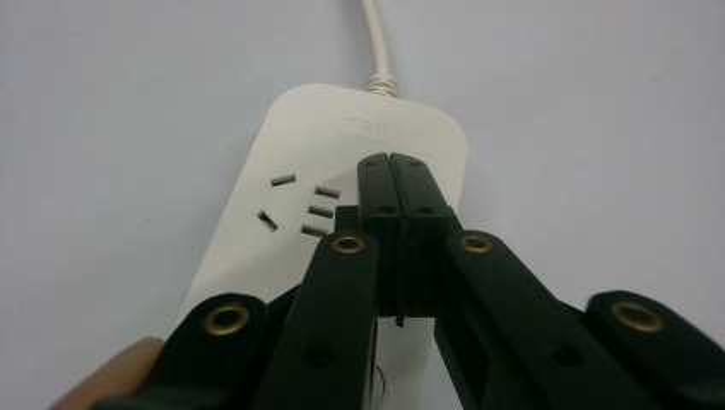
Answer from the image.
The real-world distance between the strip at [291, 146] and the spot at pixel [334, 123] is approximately 1.7 cm.
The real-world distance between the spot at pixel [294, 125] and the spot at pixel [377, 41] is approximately 6.2 cm.
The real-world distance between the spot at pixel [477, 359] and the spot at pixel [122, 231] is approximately 14.1 cm.
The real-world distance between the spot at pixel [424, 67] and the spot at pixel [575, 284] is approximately 11.4 cm.
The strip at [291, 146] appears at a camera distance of 12.4 cm.
